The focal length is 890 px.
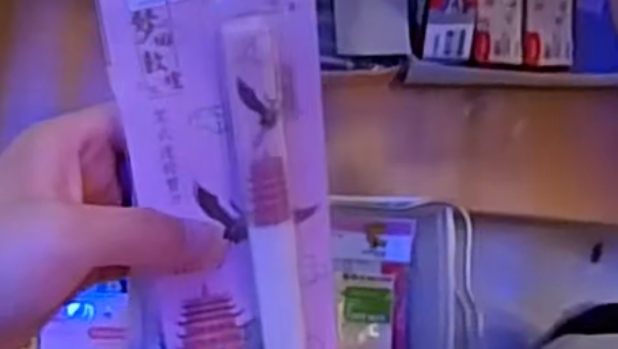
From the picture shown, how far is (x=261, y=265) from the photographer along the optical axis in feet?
0.94

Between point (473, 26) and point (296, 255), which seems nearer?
point (296, 255)

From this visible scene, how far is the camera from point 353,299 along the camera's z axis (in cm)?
61.6

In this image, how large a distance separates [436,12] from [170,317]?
1.207ft

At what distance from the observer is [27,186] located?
263 millimetres

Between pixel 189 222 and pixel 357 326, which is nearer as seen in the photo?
pixel 189 222

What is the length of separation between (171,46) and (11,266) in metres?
0.08

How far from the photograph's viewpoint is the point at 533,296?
747 millimetres

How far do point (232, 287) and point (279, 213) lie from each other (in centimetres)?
3.9

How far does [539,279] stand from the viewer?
2.444 feet

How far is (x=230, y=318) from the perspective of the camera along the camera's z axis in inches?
12.04

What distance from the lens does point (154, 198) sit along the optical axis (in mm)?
277

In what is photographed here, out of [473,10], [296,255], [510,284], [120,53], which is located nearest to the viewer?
[120,53]

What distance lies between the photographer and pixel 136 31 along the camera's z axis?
25.3 centimetres

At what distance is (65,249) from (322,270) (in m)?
0.09

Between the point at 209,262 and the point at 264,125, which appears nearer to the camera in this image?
the point at 264,125

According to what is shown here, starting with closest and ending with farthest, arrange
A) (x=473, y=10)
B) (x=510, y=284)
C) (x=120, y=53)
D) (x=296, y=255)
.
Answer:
(x=120, y=53) < (x=296, y=255) < (x=473, y=10) < (x=510, y=284)

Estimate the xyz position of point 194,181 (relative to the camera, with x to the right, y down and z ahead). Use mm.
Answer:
(-36, 2, 279)

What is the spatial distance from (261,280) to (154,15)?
0.305 feet

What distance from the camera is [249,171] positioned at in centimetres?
26.9

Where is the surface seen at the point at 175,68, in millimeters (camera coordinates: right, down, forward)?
(-39, -31, 261)

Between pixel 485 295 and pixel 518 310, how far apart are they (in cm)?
2.8

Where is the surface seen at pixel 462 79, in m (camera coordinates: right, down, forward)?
(0.102, -0.063, 0.621)
